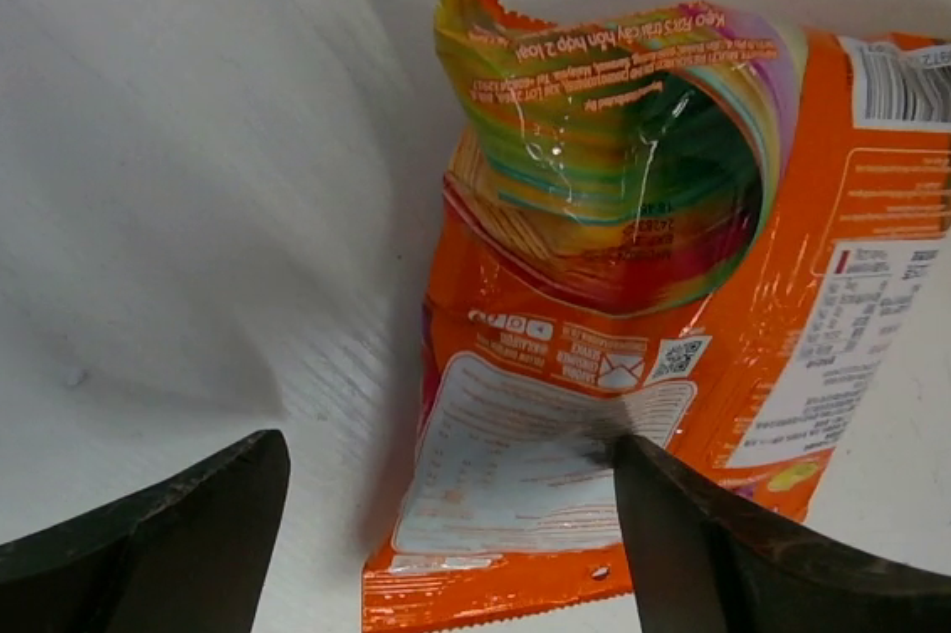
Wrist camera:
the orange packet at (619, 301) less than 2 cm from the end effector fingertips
no

